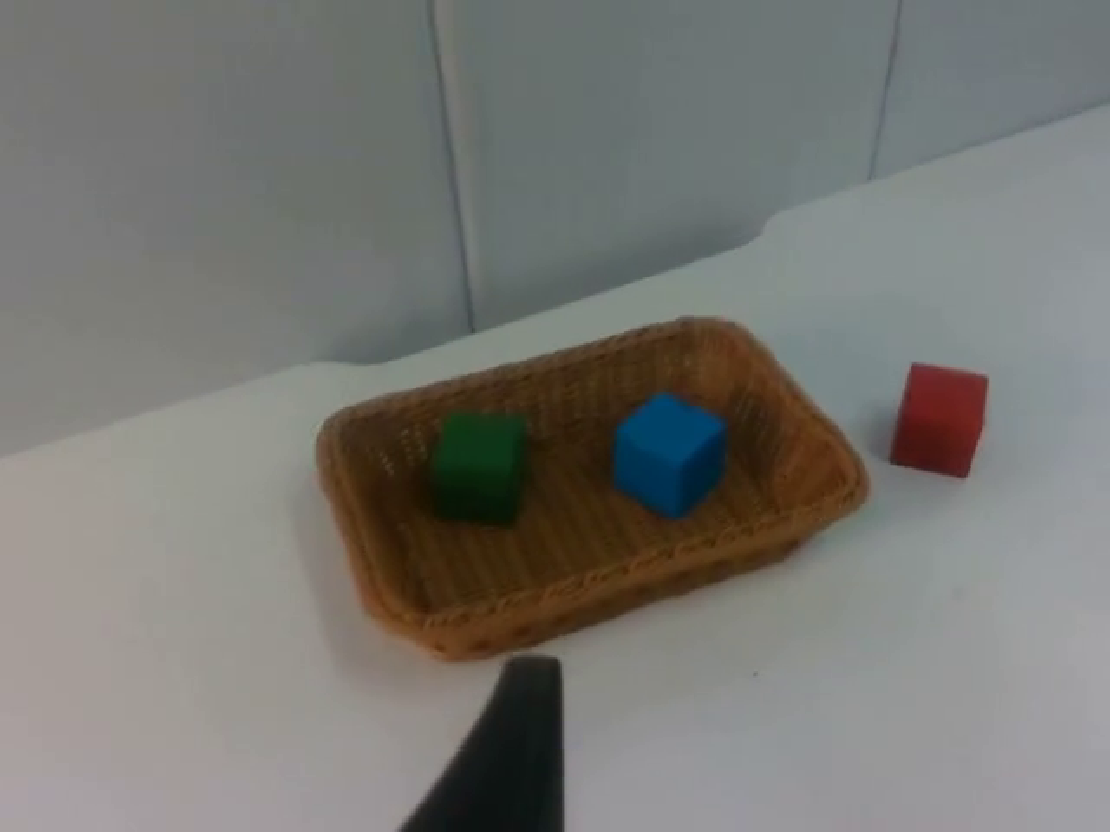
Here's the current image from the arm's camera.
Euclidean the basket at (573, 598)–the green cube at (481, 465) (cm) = 11.4
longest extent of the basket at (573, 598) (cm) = 29.2
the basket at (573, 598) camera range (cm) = 54.3
